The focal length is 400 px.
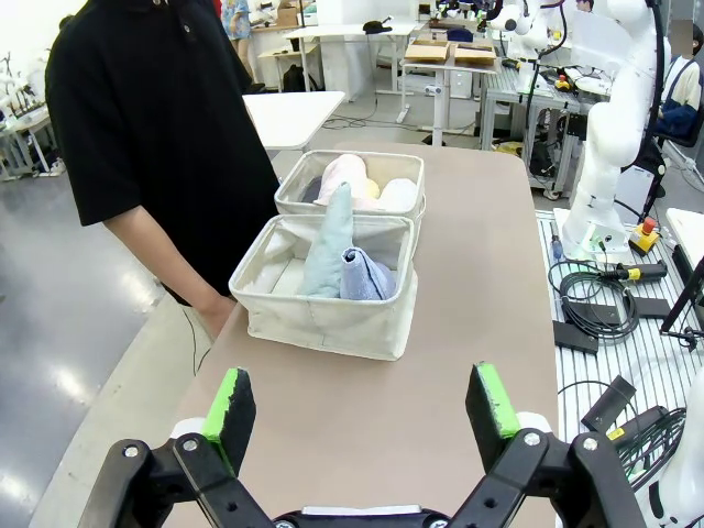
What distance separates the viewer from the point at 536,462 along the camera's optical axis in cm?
8.4

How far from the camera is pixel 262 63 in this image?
4.037 metres

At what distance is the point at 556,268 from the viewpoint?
96.1 centimetres

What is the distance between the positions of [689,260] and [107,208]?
1.395m

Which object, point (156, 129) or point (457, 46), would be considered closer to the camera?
point (156, 129)

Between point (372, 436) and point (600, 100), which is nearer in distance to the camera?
point (372, 436)

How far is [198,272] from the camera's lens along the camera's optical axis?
82.4 centimetres

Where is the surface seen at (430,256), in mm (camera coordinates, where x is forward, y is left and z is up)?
(811, -166, 23)

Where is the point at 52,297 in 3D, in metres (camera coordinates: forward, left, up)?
(2.138, 1.995, -0.197)

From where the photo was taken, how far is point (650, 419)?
0.584 meters

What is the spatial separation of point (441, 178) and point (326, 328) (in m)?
0.605

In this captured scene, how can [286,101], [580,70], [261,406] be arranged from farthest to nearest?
[580,70], [286,101], [261,406]

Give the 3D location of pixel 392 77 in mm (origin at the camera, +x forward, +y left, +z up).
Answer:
(4345, -497, 2260)

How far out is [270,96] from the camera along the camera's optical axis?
1.728 m

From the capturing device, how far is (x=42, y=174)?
368.6 centimetres

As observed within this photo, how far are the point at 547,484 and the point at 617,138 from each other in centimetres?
93.5

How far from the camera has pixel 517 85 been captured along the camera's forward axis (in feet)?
6.569

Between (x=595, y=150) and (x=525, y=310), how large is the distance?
1.626 ft

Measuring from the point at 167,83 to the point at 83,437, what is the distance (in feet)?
5.432

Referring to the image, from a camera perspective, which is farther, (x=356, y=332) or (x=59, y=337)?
(x=59, y=337)

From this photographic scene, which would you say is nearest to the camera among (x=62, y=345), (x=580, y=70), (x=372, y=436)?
(x=372, y=436)

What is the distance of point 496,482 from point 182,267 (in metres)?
0.754

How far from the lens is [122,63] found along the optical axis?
510 mm
